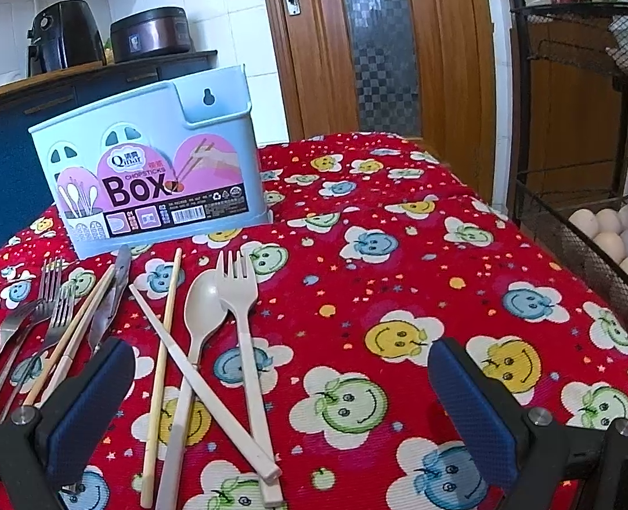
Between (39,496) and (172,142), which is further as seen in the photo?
(172,142)

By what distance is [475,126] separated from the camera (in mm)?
1262

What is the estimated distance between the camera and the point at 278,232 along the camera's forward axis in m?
0.260

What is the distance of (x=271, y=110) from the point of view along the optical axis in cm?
141.6

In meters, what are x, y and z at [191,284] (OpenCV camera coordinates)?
(-0.083, 0.020, 0.233)

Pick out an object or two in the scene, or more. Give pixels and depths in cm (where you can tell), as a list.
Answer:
- beige fork (241, 306): 19.5 cm
- black wire rack (627, 208)
- beige spoon (198, 318): 19.5 cm

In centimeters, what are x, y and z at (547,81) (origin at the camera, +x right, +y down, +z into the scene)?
(66.1, -46.2, 74.2)

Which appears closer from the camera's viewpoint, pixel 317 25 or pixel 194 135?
pixel 194 135

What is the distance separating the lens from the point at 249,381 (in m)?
0.147

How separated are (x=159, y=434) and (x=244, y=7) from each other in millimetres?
1521

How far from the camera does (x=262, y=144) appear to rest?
150.2cm

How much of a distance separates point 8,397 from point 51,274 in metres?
0.129

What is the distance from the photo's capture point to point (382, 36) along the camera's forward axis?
1.166 m

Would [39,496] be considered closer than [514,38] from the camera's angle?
Yes

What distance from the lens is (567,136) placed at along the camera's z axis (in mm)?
700

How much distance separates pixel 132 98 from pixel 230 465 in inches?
9.41

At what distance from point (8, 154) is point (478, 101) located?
1513mm

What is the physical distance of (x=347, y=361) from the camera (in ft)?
0.519
